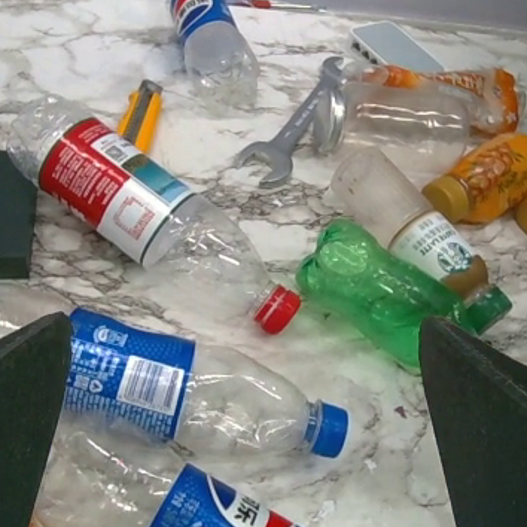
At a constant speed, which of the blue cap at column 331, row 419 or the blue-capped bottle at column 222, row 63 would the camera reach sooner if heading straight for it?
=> the blue cap
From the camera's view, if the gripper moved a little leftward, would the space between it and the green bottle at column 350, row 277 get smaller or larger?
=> larger
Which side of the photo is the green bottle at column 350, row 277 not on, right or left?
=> left
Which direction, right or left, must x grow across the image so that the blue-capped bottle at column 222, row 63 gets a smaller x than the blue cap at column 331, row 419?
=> right
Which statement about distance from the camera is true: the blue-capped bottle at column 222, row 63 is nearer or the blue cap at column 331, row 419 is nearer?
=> the blue cap is nearer
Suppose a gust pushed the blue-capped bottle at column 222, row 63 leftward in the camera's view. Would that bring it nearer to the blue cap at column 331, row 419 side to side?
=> no
